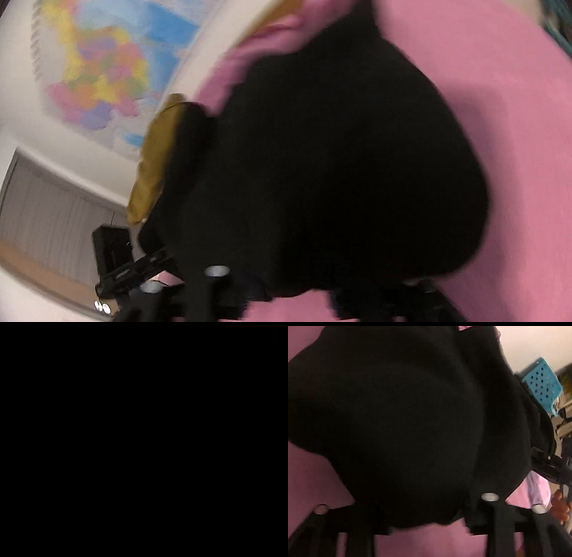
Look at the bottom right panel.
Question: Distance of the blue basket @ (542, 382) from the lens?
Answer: 721 millimetres

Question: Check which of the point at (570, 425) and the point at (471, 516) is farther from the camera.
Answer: the point at (570, 425)

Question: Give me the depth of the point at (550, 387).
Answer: 688 millimetres

